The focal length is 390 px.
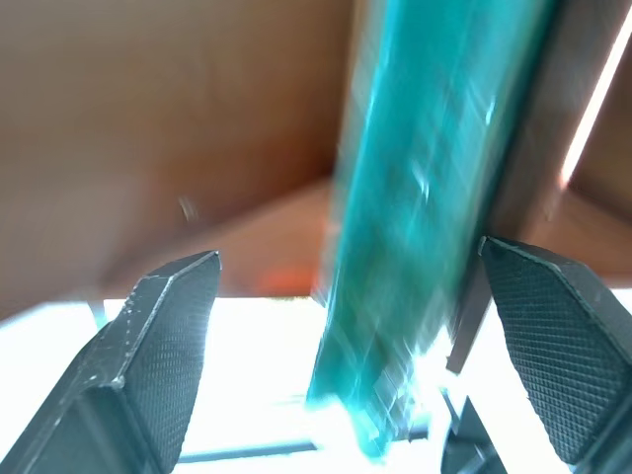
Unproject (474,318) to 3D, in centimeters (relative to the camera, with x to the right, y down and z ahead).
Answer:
(4.4, 2.2, 10.7)

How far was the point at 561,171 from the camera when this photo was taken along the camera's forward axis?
93mm

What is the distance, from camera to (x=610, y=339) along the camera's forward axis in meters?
0.062

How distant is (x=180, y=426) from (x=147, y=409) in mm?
15

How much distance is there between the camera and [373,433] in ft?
0.353

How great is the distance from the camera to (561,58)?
0.079m

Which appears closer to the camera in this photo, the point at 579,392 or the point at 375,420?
the point at 579,392

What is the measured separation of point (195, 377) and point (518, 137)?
9.0cm

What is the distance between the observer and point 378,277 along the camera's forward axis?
3.62 inches

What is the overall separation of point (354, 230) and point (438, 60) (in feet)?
0.125

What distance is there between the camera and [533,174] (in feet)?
0.301

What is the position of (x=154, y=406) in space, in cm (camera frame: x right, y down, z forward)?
(-2.8, 2.9, 6.7)

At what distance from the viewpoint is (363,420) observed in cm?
10.7

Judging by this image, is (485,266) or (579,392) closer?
(579,392)

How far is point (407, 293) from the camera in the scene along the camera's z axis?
0.094 meters

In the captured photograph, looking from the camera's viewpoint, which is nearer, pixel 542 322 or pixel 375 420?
pixel 542 322

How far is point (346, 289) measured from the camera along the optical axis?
95mm

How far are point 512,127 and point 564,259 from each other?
0.030 m

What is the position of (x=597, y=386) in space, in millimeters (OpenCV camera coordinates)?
(48, 25, 65)

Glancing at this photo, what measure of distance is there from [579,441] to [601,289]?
0.028 metres

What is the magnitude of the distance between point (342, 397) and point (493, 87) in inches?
3.29
